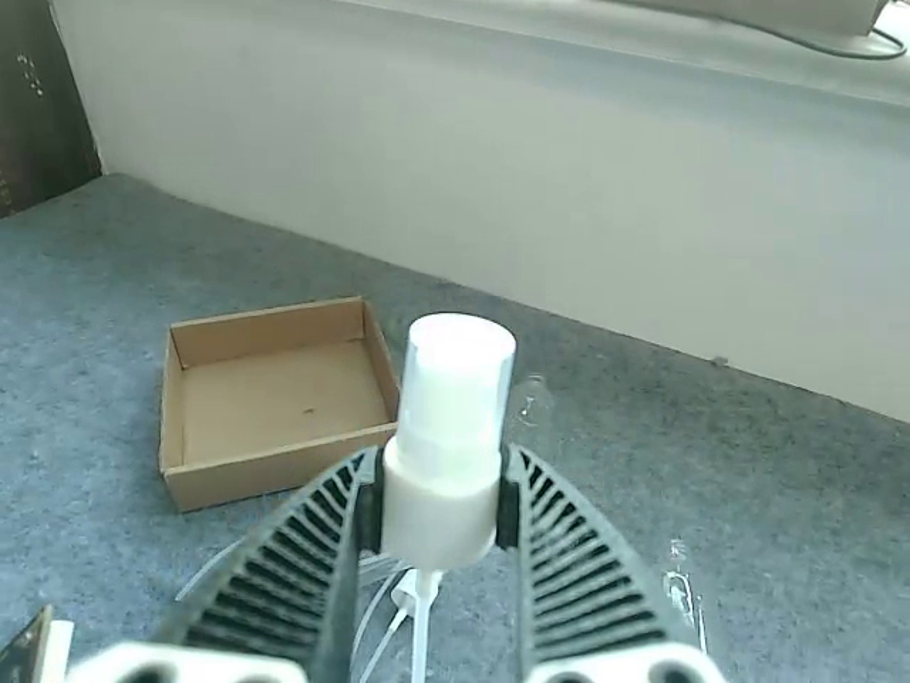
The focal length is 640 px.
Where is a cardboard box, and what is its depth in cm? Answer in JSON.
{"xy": [277, 399], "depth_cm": 48.8}
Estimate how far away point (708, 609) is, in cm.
37.9
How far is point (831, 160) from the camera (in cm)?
42.1
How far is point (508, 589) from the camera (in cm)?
38.2
